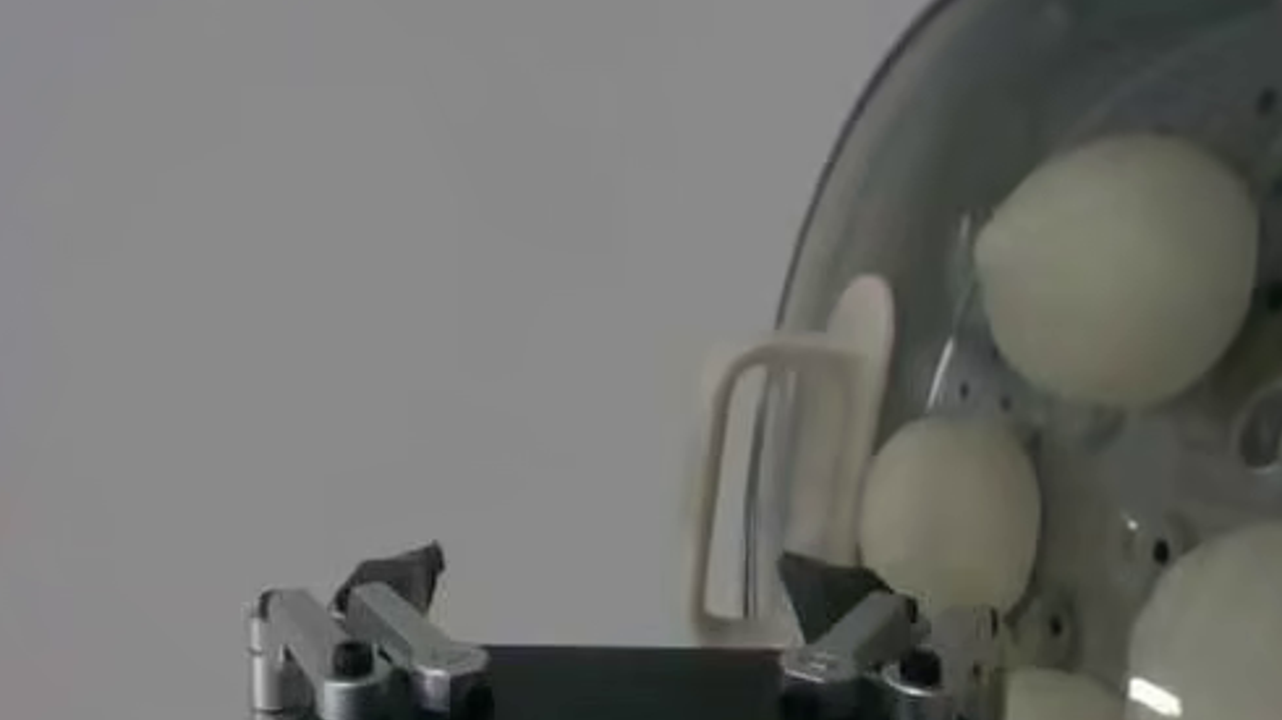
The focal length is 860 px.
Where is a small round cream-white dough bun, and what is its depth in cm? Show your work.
Position in the image: (1113, 257)
Edge pixels: (1091, 145), (1155, 402)
Size in pixels = √((1155 - 1091)² + (402 - 145)²) = 265 px
Physical size ≈ 7.6 cm
Depth = focal length · physical size / size in pixels = 860 · 7.6 / 265 = 24.7 cm
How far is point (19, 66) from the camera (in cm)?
48.6
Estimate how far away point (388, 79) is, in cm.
50.2
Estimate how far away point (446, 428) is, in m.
0.538
